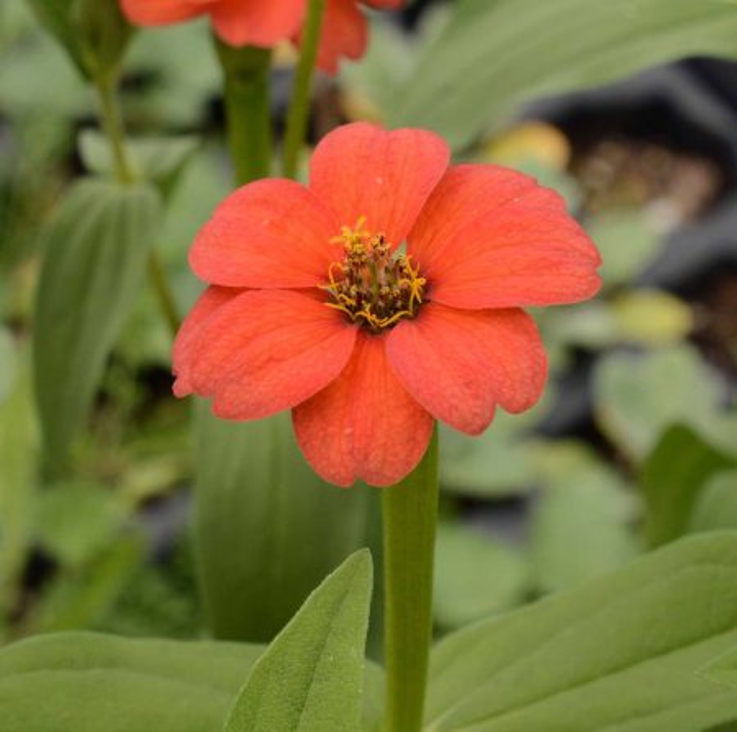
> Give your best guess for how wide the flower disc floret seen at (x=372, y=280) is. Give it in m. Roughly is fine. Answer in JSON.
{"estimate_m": 0.01}
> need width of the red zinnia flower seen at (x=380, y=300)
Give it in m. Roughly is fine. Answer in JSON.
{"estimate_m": 0.05}
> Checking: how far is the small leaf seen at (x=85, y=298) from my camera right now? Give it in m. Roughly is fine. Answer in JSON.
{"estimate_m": 0.33}
